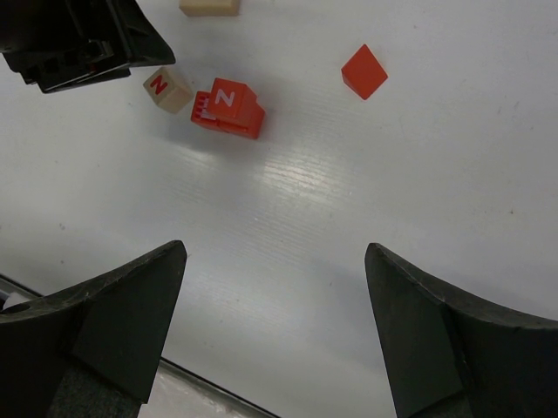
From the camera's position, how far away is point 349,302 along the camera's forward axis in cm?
30.9

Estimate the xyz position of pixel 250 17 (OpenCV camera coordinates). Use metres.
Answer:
(-0.036, -0.190, 0.341)

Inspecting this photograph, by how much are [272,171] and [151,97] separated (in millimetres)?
139

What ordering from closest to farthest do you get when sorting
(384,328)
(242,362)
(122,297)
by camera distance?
(122,297), (384,328), (242,362)

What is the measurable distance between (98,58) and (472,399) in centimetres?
26.5

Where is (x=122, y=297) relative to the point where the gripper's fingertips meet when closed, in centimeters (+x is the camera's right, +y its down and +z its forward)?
(-4.0, 0.6, -5.4)

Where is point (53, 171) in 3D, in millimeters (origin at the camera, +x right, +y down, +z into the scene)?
(-271, -40, 394)

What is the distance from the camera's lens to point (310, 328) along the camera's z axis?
0.317 metres

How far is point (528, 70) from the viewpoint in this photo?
0.280 metres

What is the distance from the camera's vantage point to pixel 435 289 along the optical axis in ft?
0.299

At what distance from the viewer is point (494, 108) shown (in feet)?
0.935

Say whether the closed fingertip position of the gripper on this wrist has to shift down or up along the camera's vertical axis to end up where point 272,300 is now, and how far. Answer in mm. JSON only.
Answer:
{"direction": "down", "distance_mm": 70}

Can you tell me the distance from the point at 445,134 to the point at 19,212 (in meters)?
0.475

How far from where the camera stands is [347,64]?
0.950ft

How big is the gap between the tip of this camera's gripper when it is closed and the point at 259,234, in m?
0.184

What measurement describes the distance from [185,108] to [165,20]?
0.101m

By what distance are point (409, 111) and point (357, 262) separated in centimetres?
14.3

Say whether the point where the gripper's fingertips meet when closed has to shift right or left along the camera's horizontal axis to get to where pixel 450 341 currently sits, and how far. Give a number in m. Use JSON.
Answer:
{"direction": "right", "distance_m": 0.040}

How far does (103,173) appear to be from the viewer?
0.377 m

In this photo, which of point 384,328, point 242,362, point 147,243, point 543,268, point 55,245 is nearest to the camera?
point 384,328

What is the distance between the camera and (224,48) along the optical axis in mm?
347

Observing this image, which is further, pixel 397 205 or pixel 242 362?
pixel 242 362

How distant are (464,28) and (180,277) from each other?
1.014 feet

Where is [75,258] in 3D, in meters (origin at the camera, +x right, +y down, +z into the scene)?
(-0.239, 0.058, 0.383)

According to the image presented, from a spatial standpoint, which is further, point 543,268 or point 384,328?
point 543,268

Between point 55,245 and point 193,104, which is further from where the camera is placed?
point 55,245

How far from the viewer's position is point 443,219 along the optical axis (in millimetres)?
292
